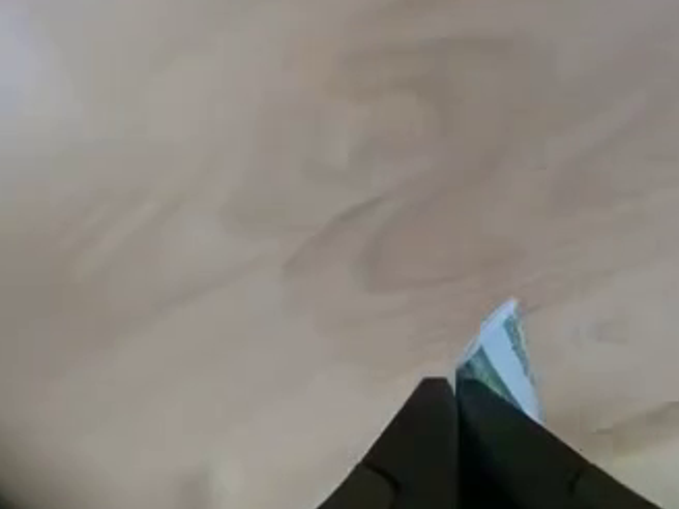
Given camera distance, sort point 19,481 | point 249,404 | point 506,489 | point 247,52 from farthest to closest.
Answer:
point 19,481 → point 249,404 → point 247,52 → point 506,489

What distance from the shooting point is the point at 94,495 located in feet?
0.683

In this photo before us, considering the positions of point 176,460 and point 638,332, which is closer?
point 638,332

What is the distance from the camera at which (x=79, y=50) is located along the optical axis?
0.138 meters

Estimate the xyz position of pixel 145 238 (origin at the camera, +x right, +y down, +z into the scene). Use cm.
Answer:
(-4.4, -0.3, 15.9)

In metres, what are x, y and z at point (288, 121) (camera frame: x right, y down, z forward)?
(-0.010, -0.027, 0.141)

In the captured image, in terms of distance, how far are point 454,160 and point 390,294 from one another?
3.7cm

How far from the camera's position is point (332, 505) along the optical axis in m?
0.065

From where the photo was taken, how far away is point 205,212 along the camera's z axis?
0.154 metres

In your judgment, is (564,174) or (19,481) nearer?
(564,174)

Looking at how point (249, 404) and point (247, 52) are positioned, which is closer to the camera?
point (247, 52)

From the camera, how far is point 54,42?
0.450ft

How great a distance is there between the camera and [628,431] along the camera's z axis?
0.176 m

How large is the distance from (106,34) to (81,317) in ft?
0.236

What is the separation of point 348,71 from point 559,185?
0.167 ft

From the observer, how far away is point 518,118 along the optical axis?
0.136 metres

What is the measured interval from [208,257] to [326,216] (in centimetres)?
3.1

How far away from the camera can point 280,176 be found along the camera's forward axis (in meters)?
0.148

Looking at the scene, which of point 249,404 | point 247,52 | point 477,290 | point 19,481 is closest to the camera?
point 247,52

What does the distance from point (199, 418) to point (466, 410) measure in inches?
4.53

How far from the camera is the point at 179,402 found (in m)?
0.185

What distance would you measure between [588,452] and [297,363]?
86 millimetres

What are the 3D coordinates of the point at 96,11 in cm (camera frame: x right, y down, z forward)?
(-4.6, -4.6, 13.3)
